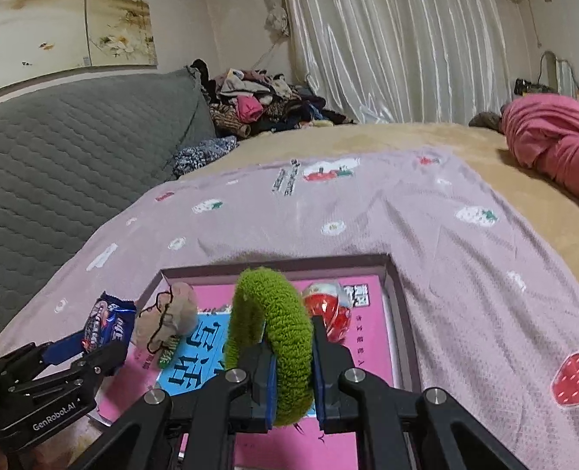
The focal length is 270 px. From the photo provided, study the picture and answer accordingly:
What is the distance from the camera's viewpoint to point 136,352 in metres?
0.252

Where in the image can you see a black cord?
[165,310]

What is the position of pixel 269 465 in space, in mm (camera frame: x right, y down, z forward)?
(-16, 165, 138)

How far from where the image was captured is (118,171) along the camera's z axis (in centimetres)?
81.3

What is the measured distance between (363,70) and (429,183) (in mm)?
2012

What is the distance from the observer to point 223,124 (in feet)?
5.046

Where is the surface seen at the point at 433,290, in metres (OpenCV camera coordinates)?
(0.155, 0.057, 0.250)

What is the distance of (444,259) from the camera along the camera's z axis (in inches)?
11.19

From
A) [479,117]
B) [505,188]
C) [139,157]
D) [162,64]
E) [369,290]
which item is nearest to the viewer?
[369,290]

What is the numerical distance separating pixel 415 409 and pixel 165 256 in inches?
17.38

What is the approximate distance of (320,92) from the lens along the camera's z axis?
210.7cm

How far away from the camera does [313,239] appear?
37.2 centimetres

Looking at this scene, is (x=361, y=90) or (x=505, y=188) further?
(x=361, y=90)

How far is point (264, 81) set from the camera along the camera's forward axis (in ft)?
5.691

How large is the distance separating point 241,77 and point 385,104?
4.091 ft

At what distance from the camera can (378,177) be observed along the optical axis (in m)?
0.541

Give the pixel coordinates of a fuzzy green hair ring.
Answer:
(275, 324)

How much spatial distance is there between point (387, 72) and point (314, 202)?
215.2 centimetres

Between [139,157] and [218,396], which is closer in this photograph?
[218,396]
